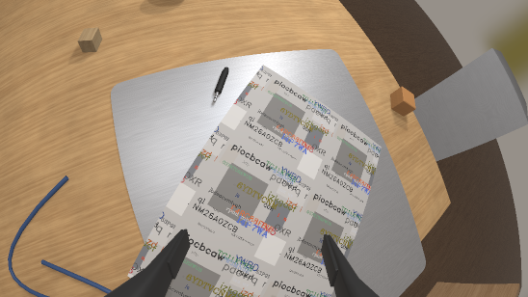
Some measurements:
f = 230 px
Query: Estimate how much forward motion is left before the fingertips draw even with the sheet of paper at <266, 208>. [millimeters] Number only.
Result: 75
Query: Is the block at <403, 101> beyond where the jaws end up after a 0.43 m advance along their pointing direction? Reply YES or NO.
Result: NO.
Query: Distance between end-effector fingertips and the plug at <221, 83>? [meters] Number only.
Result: 0.180
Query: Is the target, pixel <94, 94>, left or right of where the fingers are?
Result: left
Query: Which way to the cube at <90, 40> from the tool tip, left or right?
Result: left
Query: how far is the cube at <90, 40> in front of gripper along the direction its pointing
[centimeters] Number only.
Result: 9.7
